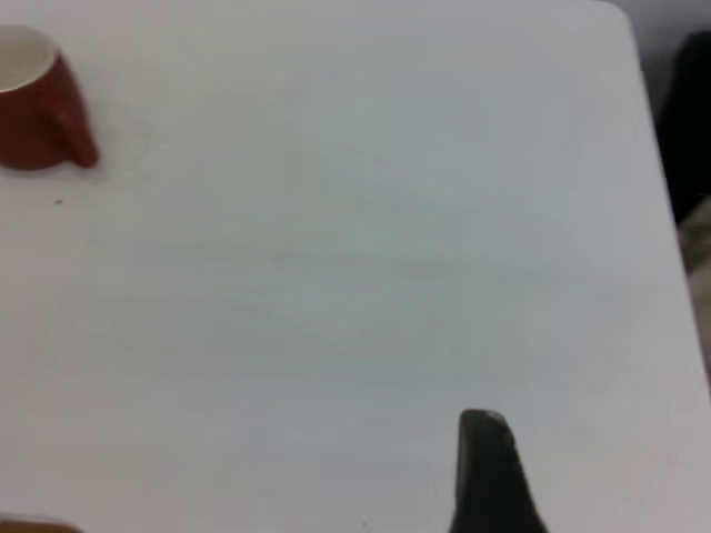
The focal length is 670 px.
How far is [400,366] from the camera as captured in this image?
493 mm

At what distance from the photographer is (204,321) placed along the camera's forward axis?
50.2cm

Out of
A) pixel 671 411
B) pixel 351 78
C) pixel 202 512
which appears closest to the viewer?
pixel 202 512

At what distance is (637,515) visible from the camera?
448mm

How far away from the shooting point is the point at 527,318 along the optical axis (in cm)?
51.9

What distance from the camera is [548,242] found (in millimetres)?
556

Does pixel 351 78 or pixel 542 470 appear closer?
pixel 542 470

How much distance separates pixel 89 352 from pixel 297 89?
30.0 cm

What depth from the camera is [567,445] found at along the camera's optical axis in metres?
0.469

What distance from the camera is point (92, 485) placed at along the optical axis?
1.440ft

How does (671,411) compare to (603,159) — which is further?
(603,159)

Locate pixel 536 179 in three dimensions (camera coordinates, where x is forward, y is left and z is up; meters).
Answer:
(0.588, -0.162, 0.081)

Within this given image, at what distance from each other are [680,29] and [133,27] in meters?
0.641

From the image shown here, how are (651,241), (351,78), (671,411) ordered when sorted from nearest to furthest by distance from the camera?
(671,411), (651,241), (351,78)

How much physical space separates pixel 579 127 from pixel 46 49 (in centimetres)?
45.4

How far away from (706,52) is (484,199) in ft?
1.373

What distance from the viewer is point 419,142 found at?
1.975 feet

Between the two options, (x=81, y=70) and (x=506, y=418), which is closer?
(x=506, y=418)

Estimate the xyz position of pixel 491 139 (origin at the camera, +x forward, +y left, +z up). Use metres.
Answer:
(0.608, -0.127, 0.119)

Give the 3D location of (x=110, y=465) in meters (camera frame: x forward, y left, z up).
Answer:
(0.446, 0.156, -0.127)

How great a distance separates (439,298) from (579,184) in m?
0.173

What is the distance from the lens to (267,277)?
1.720 ft

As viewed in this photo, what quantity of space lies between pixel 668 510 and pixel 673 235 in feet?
0.749
